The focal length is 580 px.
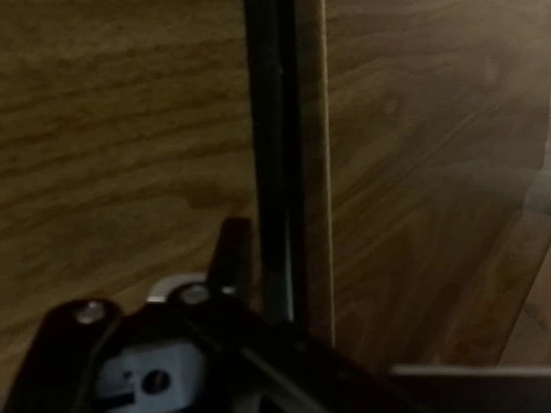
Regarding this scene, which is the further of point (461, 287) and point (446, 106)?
point (461, 287)

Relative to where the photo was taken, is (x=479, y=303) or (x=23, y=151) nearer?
(x=23, y=151)

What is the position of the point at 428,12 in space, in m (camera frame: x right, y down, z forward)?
(0.082, -0.105, 0.308)

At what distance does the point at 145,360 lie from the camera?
4.48 inches

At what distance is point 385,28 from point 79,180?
0.583 feet

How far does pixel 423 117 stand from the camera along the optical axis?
1.084 ft

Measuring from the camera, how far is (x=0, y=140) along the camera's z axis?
0.382ft

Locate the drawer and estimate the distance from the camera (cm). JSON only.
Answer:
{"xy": [79, 97], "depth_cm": 13.0}

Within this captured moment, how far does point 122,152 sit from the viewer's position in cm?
14.3

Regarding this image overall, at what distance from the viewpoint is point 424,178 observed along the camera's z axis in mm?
349

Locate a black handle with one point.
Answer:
(271,90)

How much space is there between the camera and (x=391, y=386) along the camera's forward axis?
8.4cm

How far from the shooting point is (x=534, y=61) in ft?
1.980

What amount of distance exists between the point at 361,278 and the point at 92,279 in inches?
6.75

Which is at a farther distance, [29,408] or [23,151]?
[23,151]

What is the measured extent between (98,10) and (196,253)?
0.246 ft

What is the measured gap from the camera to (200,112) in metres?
0.165

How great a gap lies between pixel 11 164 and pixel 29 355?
0.040 m

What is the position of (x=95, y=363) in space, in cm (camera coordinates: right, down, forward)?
(-2.9, 2.5, 9.7)
